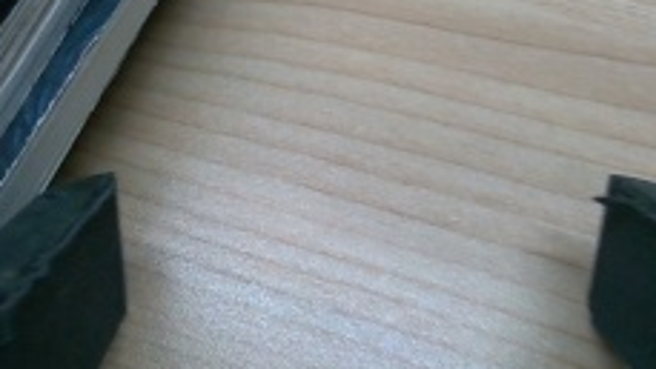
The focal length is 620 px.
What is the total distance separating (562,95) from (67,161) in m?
0.095

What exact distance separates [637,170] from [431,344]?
0.166 ft

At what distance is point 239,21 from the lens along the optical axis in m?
0.128

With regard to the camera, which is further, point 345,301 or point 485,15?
point 485,15

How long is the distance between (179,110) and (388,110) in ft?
0.132

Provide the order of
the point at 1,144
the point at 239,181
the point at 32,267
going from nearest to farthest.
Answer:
the point at 32,267
the point at 1,144
the point at 239,181

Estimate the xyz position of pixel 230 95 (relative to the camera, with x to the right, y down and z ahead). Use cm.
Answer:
(-1.9, -1.7, 12.0)

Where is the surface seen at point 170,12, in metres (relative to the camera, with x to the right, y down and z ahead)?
(-0.034, -0.037, 0.130)

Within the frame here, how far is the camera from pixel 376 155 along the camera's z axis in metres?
0.116

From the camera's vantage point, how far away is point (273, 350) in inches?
3.96

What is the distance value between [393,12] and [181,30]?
1.75 inches

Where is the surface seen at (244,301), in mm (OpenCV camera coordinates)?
(-14, 19, 103)

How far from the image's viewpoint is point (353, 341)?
0.101 m

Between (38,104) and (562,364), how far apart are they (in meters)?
0.092

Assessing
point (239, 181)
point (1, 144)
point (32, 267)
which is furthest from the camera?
point (239, 181)

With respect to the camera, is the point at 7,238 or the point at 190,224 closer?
the point at 7,238

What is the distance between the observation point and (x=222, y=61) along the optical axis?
4.87 inches

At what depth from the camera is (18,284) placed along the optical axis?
0.202 ft

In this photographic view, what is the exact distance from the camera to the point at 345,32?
12.7 centimetres

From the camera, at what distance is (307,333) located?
10.1cm

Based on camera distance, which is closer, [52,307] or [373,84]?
[52,307]

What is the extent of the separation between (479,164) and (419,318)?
31 mm

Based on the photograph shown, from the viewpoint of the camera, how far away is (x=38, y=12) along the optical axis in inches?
3.67
